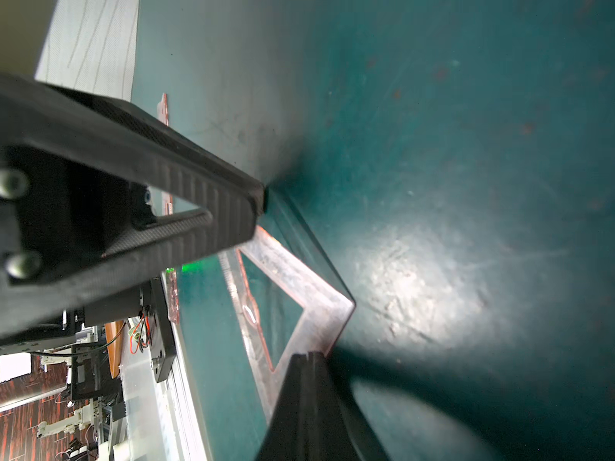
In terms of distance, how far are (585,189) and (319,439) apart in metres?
0.072

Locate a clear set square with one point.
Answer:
(302,271)

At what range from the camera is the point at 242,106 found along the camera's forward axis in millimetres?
139

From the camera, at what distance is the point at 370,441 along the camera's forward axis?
8.5 centimetres

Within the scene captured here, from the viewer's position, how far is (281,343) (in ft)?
0.389

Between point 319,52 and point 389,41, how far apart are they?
0.099 ft

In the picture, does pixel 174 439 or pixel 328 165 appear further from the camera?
pixel 174 439

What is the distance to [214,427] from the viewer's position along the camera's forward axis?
0.176 meters

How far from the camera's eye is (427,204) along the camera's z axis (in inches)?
2.79

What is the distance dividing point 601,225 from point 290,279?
0.295 ft

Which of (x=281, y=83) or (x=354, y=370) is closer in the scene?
(x=354, y=370)

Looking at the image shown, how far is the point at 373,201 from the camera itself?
0.083m

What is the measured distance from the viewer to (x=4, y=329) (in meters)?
0.065

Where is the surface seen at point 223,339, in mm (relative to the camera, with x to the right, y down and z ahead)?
(-54, 64, 163)

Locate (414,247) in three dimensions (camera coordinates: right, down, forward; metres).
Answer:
(0.030, 0.004, 0.074)

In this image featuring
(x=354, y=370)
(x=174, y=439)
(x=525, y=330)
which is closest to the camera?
(x=525, y=330)

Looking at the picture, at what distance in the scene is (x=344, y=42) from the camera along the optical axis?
0.291 ft

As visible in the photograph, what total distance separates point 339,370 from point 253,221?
58mm
